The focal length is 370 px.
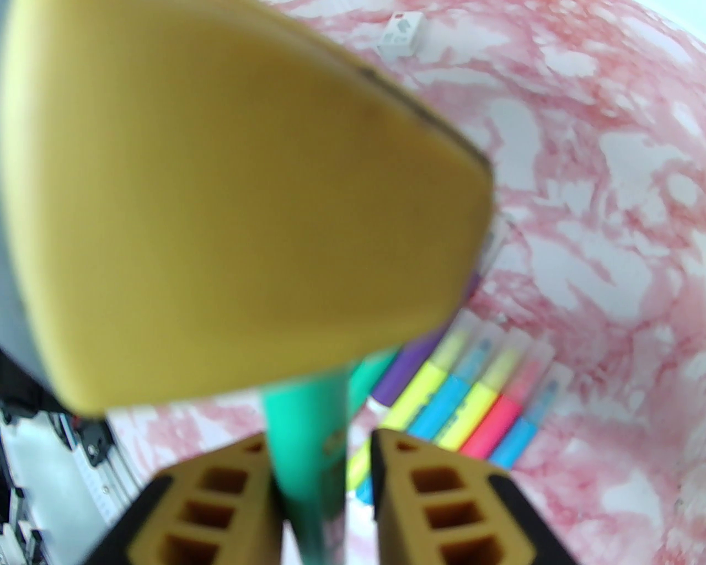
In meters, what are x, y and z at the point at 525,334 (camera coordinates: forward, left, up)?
(0.182, -0.109, -0.037)

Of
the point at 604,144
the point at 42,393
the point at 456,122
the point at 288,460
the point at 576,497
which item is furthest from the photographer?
the point at 42,393

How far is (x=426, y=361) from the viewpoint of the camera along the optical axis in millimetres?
196

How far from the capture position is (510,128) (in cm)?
22.0

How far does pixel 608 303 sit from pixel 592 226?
0.157 feet

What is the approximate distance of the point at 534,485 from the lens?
0.152 metres

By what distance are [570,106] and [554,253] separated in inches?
4.59

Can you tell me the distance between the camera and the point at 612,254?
0.551ft

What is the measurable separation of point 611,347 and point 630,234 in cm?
7.0

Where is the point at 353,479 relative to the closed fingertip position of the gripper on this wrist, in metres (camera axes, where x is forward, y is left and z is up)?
(0.097, -0.011, -0.074)

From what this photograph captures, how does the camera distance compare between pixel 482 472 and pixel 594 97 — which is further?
pixel 594 97

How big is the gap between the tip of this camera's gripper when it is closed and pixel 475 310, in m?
0.139

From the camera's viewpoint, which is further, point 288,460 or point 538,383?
point 538,383

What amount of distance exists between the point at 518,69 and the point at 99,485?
1.957 ft

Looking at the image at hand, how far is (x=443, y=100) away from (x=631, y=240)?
170mm

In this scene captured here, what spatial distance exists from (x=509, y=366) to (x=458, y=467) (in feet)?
0.424

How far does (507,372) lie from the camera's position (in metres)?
0.174

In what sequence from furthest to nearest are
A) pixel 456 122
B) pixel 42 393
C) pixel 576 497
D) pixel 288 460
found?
1. pixel 42 393
2. pixel 456 122
3. pixel 576 497
4. pixel 288 460

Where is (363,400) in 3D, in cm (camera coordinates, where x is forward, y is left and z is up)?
(20.4, -1.9, -7.7)

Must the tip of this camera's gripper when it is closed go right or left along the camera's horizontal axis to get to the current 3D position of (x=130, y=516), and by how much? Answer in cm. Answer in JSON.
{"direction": "left", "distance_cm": 3.7}

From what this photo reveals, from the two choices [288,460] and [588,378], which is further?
[588,378]

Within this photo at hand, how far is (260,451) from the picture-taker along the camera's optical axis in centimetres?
7.5

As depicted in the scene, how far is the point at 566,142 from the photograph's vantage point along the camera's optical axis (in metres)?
0.198

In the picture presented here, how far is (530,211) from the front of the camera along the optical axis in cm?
20.0

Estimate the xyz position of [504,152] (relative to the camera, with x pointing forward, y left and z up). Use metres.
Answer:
(0.217, -0.116, 0.076)

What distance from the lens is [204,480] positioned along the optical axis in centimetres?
6.4

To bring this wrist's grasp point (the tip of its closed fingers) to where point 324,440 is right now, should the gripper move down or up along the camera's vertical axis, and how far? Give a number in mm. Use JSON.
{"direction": "up", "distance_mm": 19}
